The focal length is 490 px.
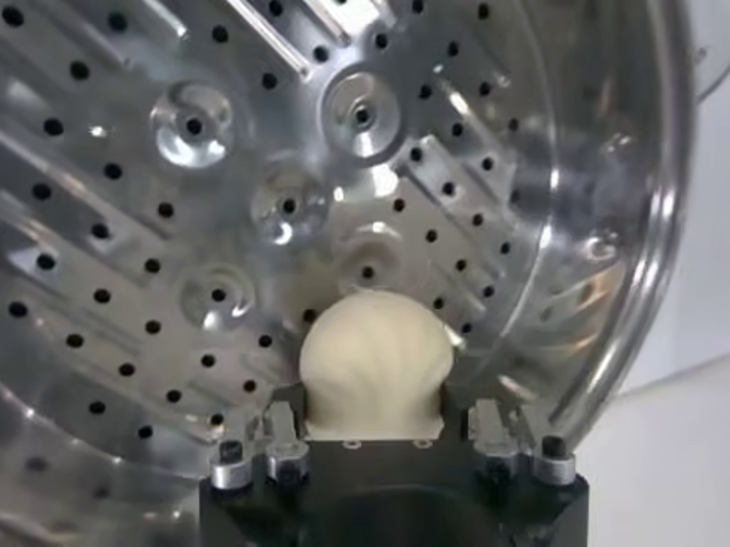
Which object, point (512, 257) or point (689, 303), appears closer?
point (512, 257)

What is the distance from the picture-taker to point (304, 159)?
21.5 centimetres

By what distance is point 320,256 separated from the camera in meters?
0.227

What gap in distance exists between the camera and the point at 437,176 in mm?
241

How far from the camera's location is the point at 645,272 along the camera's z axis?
8.42 inches

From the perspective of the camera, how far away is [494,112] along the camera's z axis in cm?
24.4

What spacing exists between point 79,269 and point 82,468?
84 mm

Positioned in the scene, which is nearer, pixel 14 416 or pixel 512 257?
pixel 14 416

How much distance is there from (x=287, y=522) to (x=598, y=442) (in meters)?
0.468

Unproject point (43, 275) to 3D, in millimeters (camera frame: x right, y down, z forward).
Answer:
(-130, 1, 193)

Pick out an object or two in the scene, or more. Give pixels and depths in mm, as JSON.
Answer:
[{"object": "perforated tray", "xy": [143, 225], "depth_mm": 200}]

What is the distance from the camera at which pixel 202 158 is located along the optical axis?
0.201m

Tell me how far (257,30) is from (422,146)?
0.089 meters

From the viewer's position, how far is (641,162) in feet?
0.688

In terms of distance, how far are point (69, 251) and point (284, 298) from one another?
0.298 ft

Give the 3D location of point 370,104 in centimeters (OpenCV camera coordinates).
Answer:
(0.3, -7.5, 22.0)

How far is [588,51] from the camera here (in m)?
0.212

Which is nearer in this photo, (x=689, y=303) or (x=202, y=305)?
(x=202, y=305)
